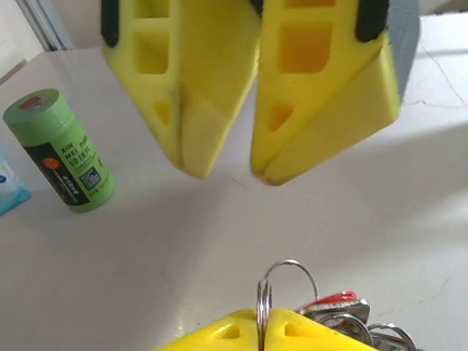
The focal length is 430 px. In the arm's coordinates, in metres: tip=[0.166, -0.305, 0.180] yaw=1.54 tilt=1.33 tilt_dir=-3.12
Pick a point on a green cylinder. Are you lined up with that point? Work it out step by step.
Green cylinder: pixel (41, 119)
Going straight down, the gripper lands: below the picture
Gap right in the picture ≈ -0.189 m
Gap up in the picture ≈ 0.235 m
Picture right, in the arm's axes = (cos(yaw), sin(yaw)) = (cos(1.54), sin(1.54)) = (0.031, 1.000)
Picture up, in the arm's axes = (-sin(yaw), cos(yaw)) = (-1.000, 0.031)
Move = gap right × picture right + gap up × picture up = -0.189 × (0.031, 1.000) + 0.235 × (-1.000, 0.031) = (-0.241, -0.182) m
Target = tip + move = (0.166, -0.305) + (-0.241, -0.182) = (-0.075, -0.487) m
Distance to move = √((-0.241)² + (-0.182)²) = 0.302 m
Lined up (within 0.02 m)? 0.302 ≥ 0.02, so no
